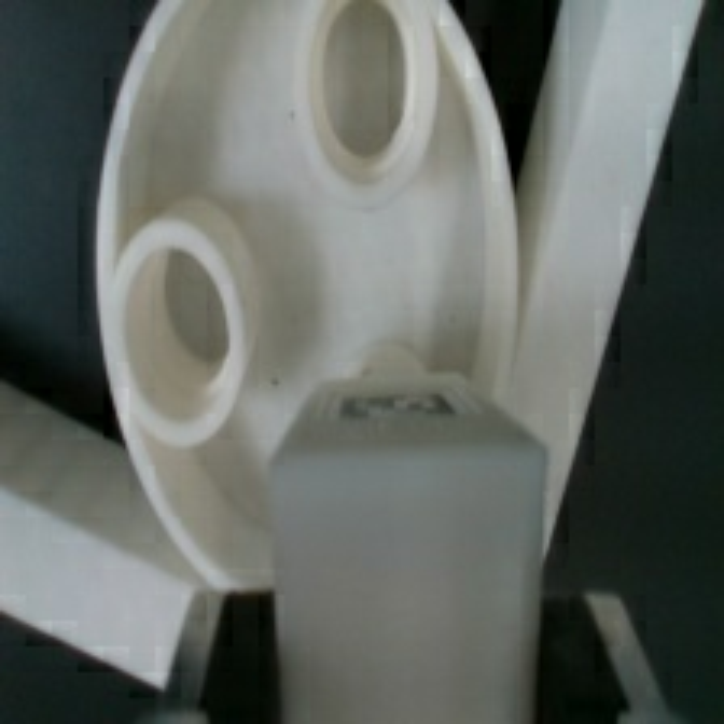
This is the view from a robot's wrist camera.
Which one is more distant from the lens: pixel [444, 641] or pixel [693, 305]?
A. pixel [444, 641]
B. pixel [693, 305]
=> B. pixel [693, 305]
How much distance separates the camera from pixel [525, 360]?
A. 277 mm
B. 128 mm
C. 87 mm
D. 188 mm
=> B. 128 mm
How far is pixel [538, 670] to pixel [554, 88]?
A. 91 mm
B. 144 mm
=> A. 91 mm
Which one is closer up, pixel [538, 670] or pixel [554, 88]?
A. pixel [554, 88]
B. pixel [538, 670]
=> B. pixel [538, 670]
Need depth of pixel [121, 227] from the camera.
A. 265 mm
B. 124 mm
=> B. 124 mm
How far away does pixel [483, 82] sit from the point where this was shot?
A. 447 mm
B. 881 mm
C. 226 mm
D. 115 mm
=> D. 115 mm
